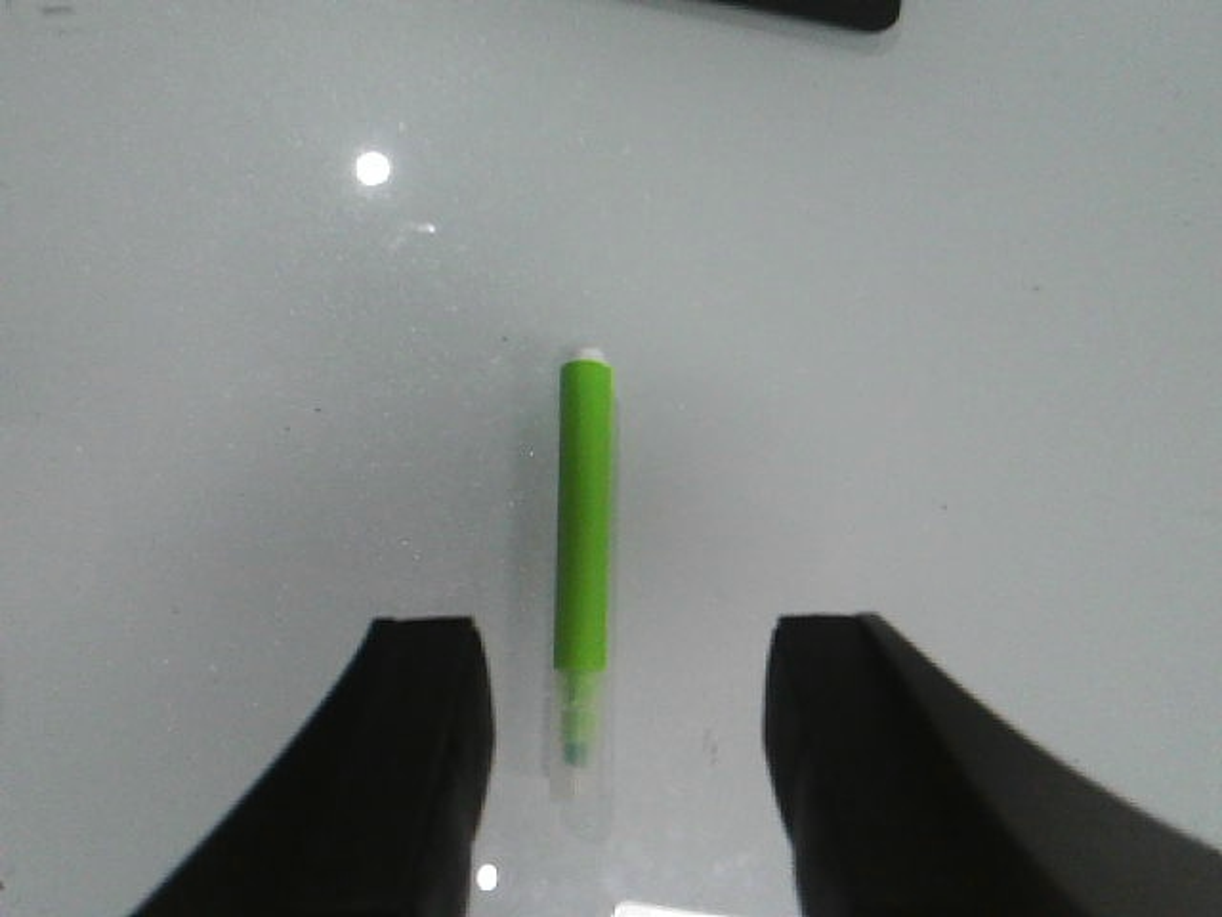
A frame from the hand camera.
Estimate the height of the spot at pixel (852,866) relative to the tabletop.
Its height is 20.5 centimeters.
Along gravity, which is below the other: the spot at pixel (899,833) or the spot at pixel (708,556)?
It's the spot at pixel (708,556).
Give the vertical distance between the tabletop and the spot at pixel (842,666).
It's 18.5 centimeters up.
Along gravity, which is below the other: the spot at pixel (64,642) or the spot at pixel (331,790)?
It's the spot at pixel (64,642).
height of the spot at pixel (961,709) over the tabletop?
It's 19.6 centimeters up.
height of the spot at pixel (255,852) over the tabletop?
It's 20.6 centimeters up.
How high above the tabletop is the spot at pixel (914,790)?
It's 20.2 centimeters up.
